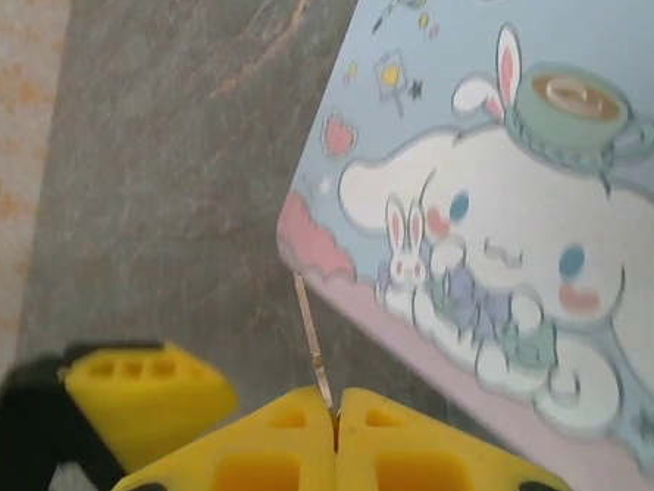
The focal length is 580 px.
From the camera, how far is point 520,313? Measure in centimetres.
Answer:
approximately 14.0 centimetres
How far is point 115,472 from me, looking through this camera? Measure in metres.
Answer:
approximately 0.241 metres
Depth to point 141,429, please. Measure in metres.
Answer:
approximately 0.232 metres
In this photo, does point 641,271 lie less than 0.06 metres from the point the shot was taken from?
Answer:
no
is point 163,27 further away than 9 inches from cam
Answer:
yes
